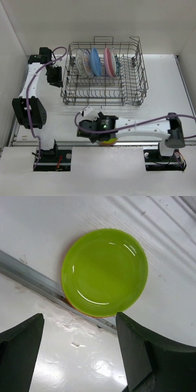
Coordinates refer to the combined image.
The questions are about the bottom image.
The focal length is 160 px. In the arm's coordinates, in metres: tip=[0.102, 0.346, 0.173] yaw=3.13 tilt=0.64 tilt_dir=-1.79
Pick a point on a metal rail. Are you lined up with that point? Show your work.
Metal rail: at (2, 253)
Spot straight below the gripper: (70, 288)
Offset right in the picture ≈ -0.107 m
Offset up in the picture ≈ 0.059 m
Picture right, in the arm's axes = (cos(yaw), sin(yaw)) = (cos(3.13), sin(3.13)) = (-1.000, 0.012)
Picture up, in the arm's axes = (-sin(yaw), cos(yaw)) = (-0.012, -1.000)
Move = offset right × picture right + offset up × picture up = -0.107 × (-1.000, 0.012) + 0.059 × (-0.012, -1.000) = (0.106, -0.060) m
Goal = tip + move = (0.102, 0.346) + (0.106, -0.060) = (0.208, 0.286) m
Distance to move = √(0.106² + (-0.060)²) = 0.122 m
Lined up (within 0.02 m)? 0.122 ≥ 0.02, so no
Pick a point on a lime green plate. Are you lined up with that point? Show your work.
Lime green plate: at (104, 272)
Spot straight below the gripper: (70, 288)
Offset right in the picture ≈ 0.060 m
Offset up in the picture ≈ 0.025 m
Picture right, in the arm's axes = (cos(yaw), sin(yaw)) = (cos(3.13), sin(3.13)) = (-1.000, 0.012)
Picture up, in the arm's axes = (-sin(yaw), cos(yaw)) = (-0.012, -1.000)
Move = offset right × picture right + offset up × picture up = 0.060 × (-1.000, 0.012) + 0.025 × (-0.012, -1.000) = (-0.060, -0.024) m
Goal = tip + move = (0.102, 0.346) + (-0.060, -0.024) = (0.042, 0.322) m
Distance to move = √((-0.060)² + (-0.024)²) = 0.065 m
Lined up (within 0.02 m)? 0.065 ≥ 0.02, so no
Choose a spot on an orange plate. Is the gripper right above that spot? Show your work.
Orange plate: at (75, 305)
Spot straight below the gripper: (70, 288)
Offset right in the picture ≈ 0.006 m
Offset up in the picture ≈ -0.032 m
Picture right, in the arm's axes = (cos(yaw), sin(yaw)) = (cos(3.13), sin(3.13)) = (-1.000, 0.012)
Picture up, in the arm's axes = (-sin(yaw), cos(yaw)) = (-0.012, -1.000)
Move = offset right × picture right + offset up × picture up = 0.006 × (-1.000, 0.012) + (-0.032) × (-0.012, -1.000) = (-0.006, 0.032) m
Goal = tip + move = (0.102, 0.346) + (-0.006, 0.032) = (0.096, 0.378) m
Distance to move = √((-0.006)² + 0.032²) = 0.033 m
Lined up (within 0.02 m)? 0.033 ≥ 0.02, so no
